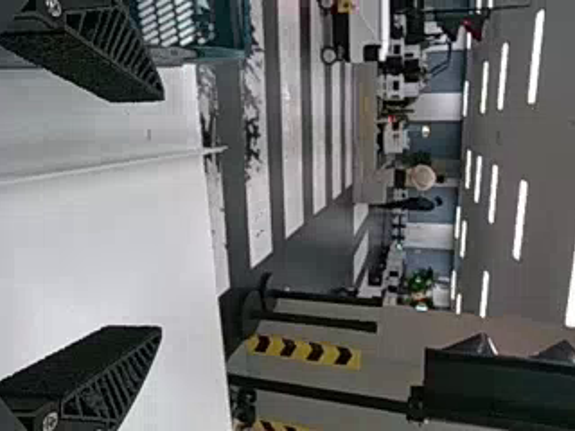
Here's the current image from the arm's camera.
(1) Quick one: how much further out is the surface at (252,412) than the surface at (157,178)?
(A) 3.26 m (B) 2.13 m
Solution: B
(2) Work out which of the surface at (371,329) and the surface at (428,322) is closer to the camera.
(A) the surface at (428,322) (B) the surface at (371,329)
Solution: B
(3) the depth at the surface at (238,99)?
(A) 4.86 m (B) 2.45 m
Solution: B
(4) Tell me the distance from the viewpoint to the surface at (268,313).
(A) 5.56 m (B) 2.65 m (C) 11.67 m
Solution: B
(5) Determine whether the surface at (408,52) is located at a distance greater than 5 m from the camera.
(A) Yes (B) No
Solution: A
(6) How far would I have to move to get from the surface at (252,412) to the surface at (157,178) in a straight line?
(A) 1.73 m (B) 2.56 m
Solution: B
